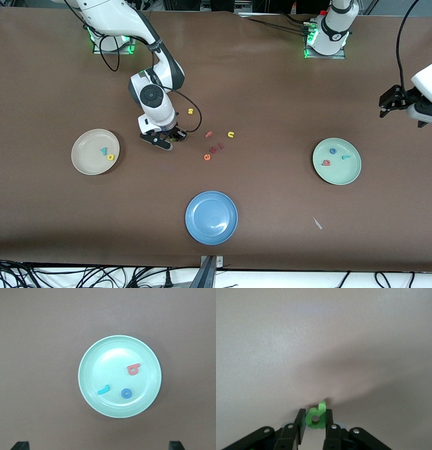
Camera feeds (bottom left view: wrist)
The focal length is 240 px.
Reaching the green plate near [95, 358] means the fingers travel 4 centimetres to the left, 2 centimetres up and 42 centimetres forward.
